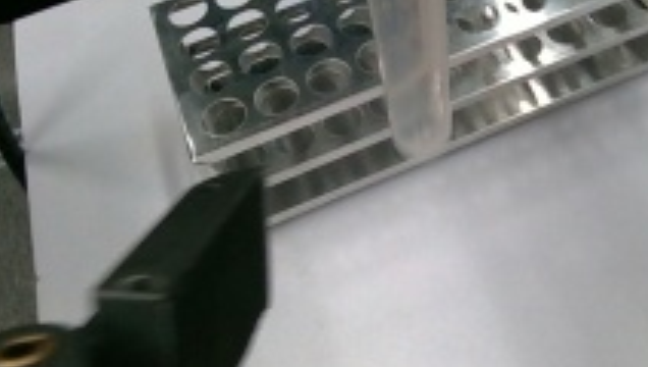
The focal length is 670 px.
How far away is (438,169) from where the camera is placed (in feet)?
1.09

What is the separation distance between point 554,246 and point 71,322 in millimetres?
229

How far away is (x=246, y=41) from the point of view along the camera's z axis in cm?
30.3

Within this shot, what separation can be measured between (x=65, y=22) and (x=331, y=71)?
241mm

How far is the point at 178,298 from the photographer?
0.238 ft

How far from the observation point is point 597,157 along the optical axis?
1.027ft

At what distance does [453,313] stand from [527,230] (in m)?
0.05

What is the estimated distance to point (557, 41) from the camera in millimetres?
302

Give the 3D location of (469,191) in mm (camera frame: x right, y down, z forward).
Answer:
(72, 4, 321)

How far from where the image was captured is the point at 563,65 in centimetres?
30.2

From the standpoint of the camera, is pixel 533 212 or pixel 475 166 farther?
pixel 475 166

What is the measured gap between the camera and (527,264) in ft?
0.96

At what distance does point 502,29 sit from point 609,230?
105 millimetres

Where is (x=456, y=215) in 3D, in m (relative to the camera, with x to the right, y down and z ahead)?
(0.065, 0.015, 0.315)

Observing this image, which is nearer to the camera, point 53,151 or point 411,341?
point 411,341

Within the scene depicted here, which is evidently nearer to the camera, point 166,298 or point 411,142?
point 166,298

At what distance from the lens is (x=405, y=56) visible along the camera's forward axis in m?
0.15

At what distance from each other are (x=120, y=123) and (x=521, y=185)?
0.23 meters

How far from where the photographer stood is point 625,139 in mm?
315

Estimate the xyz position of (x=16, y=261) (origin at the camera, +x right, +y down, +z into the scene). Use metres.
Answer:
(-0.512, 0.130, 1.200)

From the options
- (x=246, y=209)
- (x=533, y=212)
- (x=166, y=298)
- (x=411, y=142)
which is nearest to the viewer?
(x=166, y=298)

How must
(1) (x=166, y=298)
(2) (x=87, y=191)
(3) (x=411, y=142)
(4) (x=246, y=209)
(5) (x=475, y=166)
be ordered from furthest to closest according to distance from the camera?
(2) (x=87, y=191) > (5) (x=475, y=166) > (3) (x=411, y=142) > (4) (x=246, y=209) > (1) (x=166, y=298)

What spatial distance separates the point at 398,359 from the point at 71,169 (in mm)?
213
